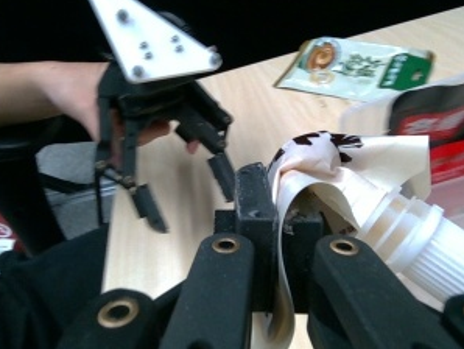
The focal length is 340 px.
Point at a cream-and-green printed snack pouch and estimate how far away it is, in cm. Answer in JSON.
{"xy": [343, 67], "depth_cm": 44.6}
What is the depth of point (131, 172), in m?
0.246
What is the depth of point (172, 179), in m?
0.371
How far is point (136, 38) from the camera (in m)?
0.213
